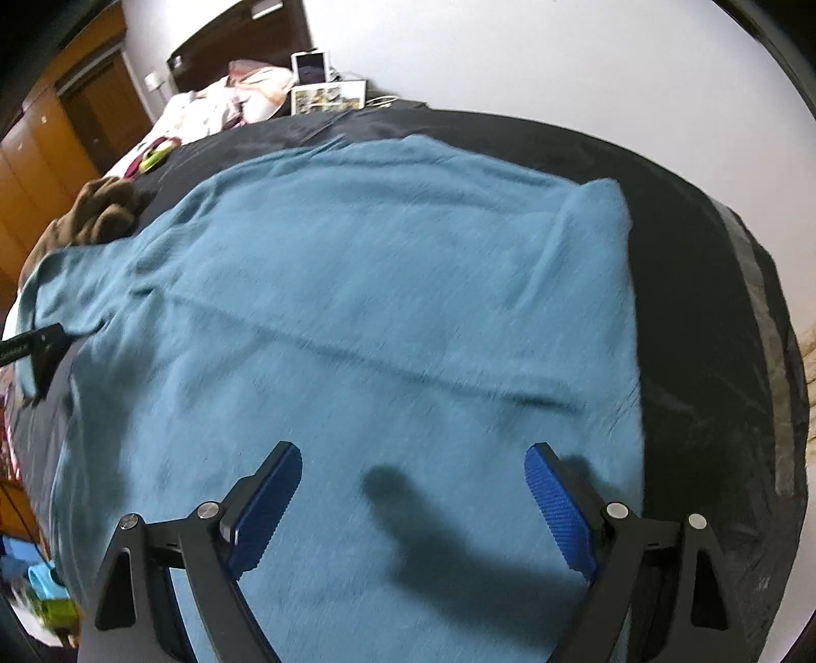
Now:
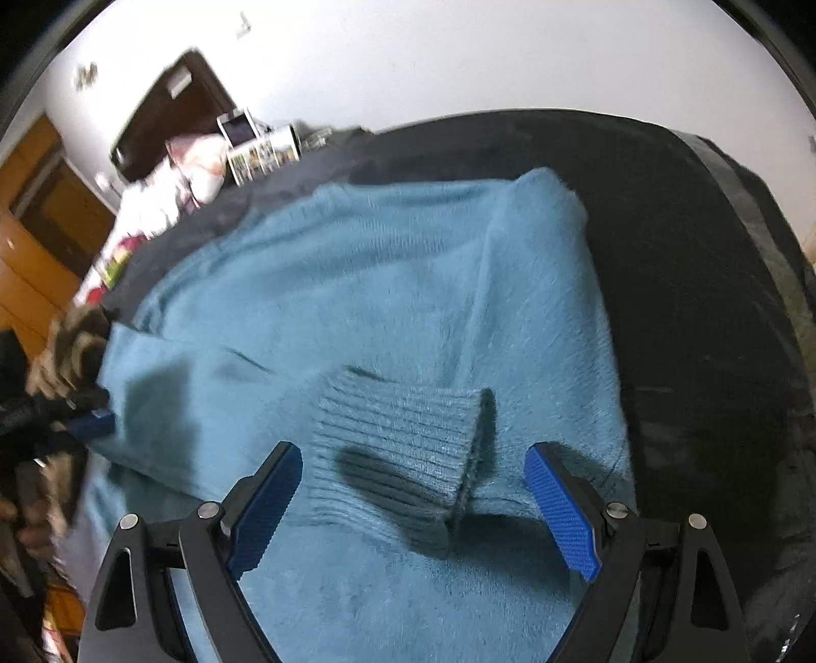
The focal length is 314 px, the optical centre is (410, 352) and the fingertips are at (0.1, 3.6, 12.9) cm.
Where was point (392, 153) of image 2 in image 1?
[472, 130]
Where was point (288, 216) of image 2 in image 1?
[375, 147]
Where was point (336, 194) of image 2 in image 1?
[428, 144]
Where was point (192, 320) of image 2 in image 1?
[250, 209]
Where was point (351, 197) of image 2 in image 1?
[441, 150]
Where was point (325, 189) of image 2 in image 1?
[417, 137]
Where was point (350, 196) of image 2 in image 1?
[440, 149]
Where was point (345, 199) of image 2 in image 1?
[436, 150]
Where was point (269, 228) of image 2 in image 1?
[351, 152]
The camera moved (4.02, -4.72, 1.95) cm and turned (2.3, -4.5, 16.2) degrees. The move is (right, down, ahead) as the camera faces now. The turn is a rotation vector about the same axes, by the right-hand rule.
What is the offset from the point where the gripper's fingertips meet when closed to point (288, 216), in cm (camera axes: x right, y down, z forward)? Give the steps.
Match in image 1: (375, 147)
Lens distortion: significant, but it mostly cancels in the depth
With the camera's turn undone = (375, 147) rotated by (-2.3, 4.5, -16.2) degrees = (348, 180)
Shift in x = 348 - 288 = 60 px
Pixels from centre = 348 - 410 = -62 px
Depth = (focal length * move right - pixels from centre * move ahead) / shift = (314 * 4.02 - (-62) * 1.95) / 60 = (1262.28 - (-120.9)) / 60 = 1383.18 / 60 = 23.1 cm
Right of the camera ≈ -10.2 cm
Down from the camera ≈ -11.4 cm
From the fingertips = (right, down, depth) - fingertips = (-10.2, -11.4, 23.1) - (0.1, 3.6, 12.9) = (-10.3, -15.0, 10.2) cm
Would the fingertips close on that exact spot? no
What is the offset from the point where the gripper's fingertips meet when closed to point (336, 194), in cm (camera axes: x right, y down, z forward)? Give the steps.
Match in image 1: (428, 144)
Lens distortion: significant, but it mostly cancels in the depth
With the camera's turn undone = (428, 144) rotated by (-2.3, 4.5, -16.2) degrees = (396, 161)
Shift in x = 396 - 336 = 60 px
Pixels from centre = 396 - 410 = -14 px
Depth = (focal length * move right - pixels from centre * move ahead) / shift = (314 * 4.02 - (-14) * 1.95) / 60 = (1262.28 - (-27.3)) / 60 = 1289.58 / 60 = 21.5 cm
Right of the camera ≈ -5.7 cm
Down from the camera ≈ -12.2 cm
From the fingertips = (right, down, depth) - fingertips = (-5.7, -12.2, 21.5) - (0.1, 3.6, 12.9) = (-5.8, -15.8, 8.6) cm
Would the fingertips close on that exact spot? no
